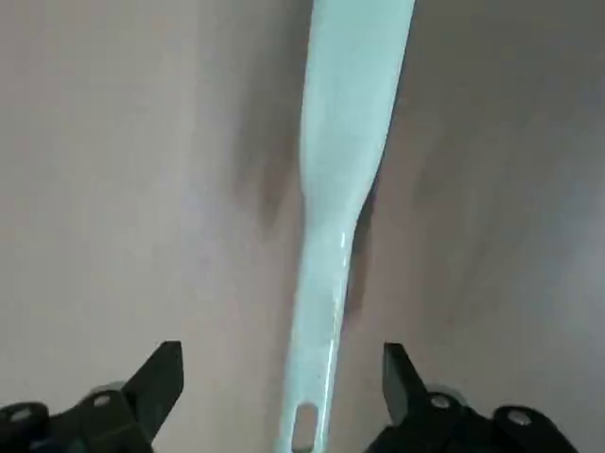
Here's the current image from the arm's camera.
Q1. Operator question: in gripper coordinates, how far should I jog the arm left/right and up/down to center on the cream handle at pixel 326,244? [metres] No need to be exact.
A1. Right by 0.02 metres / up by 0.04 metres.

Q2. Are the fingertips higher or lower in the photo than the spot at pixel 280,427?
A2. Higher.

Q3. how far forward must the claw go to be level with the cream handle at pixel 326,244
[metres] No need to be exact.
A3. 0.04 metres.

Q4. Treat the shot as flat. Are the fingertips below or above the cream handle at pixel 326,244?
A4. Below.

